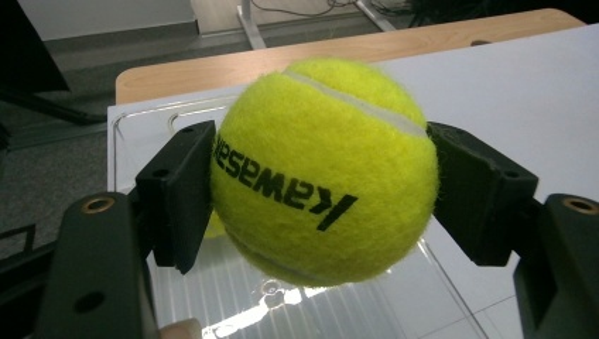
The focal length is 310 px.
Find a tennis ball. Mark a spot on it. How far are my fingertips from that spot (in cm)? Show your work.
Where the fingertips would meet: at (312, 156), depth ≈ 10.8 cm
Tennis ball: at (325, 180), depth ≈ 7.9 cm
Forward = object depth - fingertip depth = 7.9 - 10.8 = -2.9 cm
Right of the fingertips ≈ 0.2 cm
Down from the fingertips ≈ 0.7 cm
Straight-line distance = √(forward² + right² + down²) = √((-2.9)² + 0.2² + 0.7²) = 3.0 cm
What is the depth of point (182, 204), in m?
0.080
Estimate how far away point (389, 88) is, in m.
0.089
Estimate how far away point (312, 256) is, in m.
0.086
